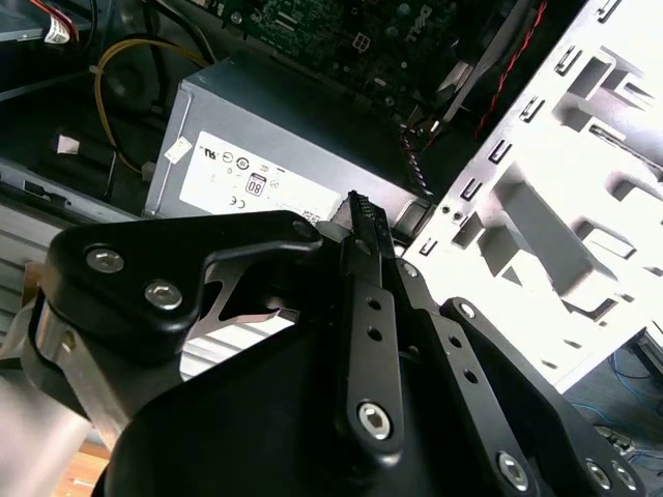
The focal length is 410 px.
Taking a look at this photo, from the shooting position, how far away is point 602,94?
1.072ft

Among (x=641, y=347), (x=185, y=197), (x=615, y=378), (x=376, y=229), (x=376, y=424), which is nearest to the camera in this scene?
(x=376, y=424)

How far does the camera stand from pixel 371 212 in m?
0.152

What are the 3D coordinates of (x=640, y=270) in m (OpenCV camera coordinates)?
(0.324, 0.027, 0.423)

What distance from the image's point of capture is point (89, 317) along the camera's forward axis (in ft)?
0.234

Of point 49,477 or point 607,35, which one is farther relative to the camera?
point 49,477

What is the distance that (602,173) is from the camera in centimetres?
36.2

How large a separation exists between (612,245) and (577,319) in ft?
0.360

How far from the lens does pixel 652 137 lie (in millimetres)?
344

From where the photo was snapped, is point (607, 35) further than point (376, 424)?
Yes

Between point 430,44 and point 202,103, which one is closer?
point 202,103

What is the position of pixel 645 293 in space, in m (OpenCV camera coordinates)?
(0.341, 0.052, 0.439)

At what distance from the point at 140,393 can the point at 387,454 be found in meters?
0.042

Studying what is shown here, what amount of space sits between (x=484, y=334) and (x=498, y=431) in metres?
0.039

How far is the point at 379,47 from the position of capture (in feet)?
1.007

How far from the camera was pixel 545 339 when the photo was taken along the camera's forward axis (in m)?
0.478

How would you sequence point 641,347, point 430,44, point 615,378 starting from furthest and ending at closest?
1. point 615,378
2. point 641,347
3. point 430,44

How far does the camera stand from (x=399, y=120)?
33.6 cm

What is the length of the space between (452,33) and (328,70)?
9.9 centimetres

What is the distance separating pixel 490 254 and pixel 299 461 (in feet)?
1.226

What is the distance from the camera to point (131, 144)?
1.063 ft

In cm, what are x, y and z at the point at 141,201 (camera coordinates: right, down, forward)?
(-11.5, -2.7, 24.8)

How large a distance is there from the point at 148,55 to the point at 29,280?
295mm
